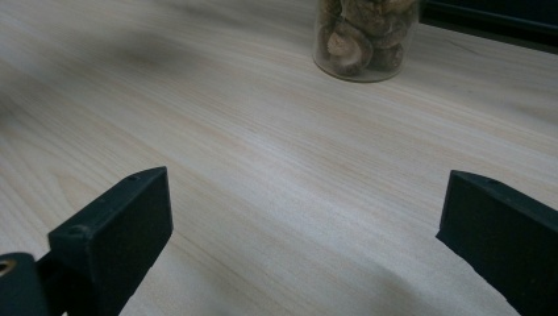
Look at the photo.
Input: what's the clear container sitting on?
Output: a light wood-grain surface
Input: Please identify which of the spot at pixel x=294, y=249 and the spot at pixel x=511, y=302 is nearest the camera.
Output: The spot at pixel x=511, y=302 sits closer.
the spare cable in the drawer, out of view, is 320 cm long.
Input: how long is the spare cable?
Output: the spare cable is 320 cm long.
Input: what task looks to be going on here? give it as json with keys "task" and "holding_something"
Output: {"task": "possibly reaching for the clear container of brown pieces, though it's not certain", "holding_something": false}
Input: Tell which is farther away: the spot at pixel x=469, y=188 or the mushroom jar near x=365, y=36.
Output: The more distant is the mushroom jar near x=365, y=36.
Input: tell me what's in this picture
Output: two dark gripper fingers reach over a pale wood-grain surface, with a clear container of brown, wrinkled pieces near the top edge and something dark behind it.
Input: How far does the spot at pixel x=299, y=65 lie from the point of view of this shot?
Output: 20.3 centimeters or so.
